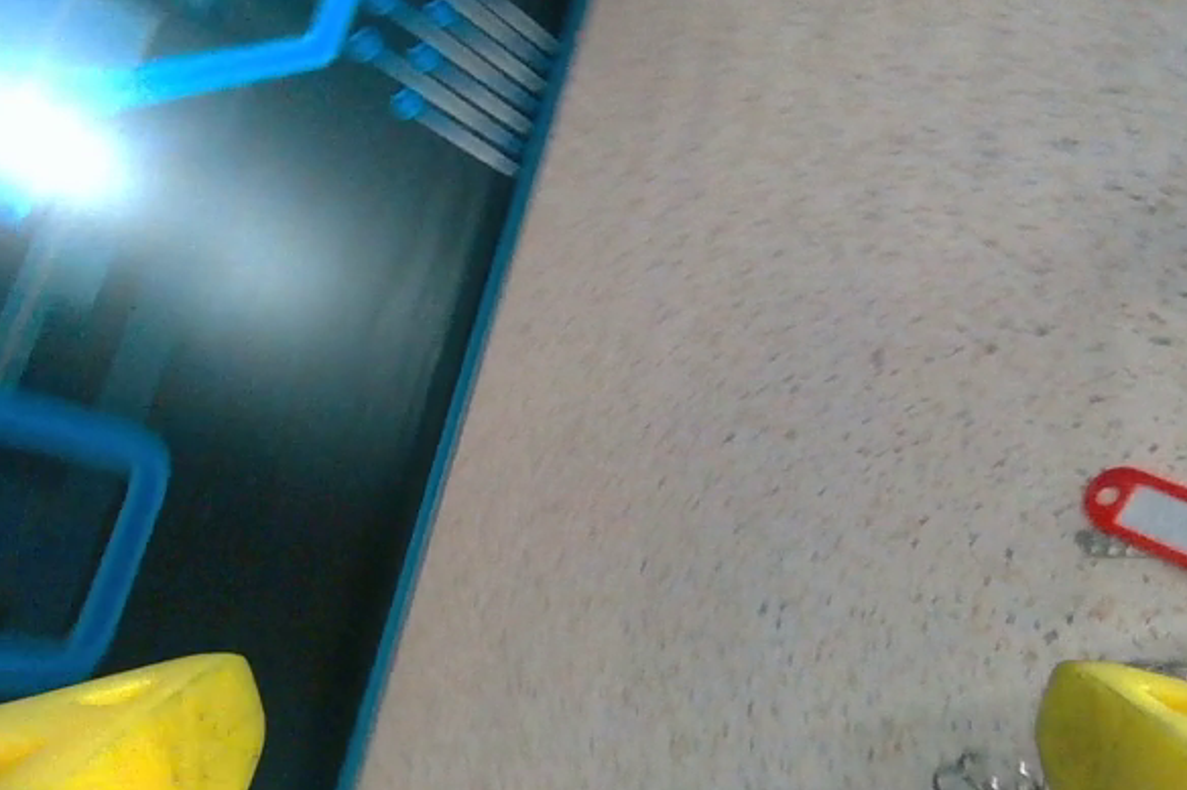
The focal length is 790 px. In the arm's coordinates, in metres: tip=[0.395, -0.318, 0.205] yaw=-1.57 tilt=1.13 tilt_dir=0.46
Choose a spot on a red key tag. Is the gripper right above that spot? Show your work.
Red key tag: at (1173, 522)
Where the gripper would land: (1123, 766)
Error right in the image ≈ 0.028 m
Error up in the image ≈ 0.063 m
Image right, in the arm's axes = (cos(yaw), sin(yaw)) = (cos(-1.57), sin(-1.57)) = (0.001, -1.000)
Image up, in the arm's axes = (-sin(yaw), cos(yaw)) = (1.000, 0.001)
Move = error right * image right + error up * image up = 0.028 * (0.001, -1.000) + 0.063 * (1.000, 0.001) = (0.063, -0.028) m
New position = tip + move = (0.395, -0.318) + (0.063, -0.028) = (0.458, -0.346) m
Length of the move = sqrt(0.063^2 + (-0.028)^2) = 0.069 m
Lined up (within 0.02 m)? 0.069 >= 0.02, so no
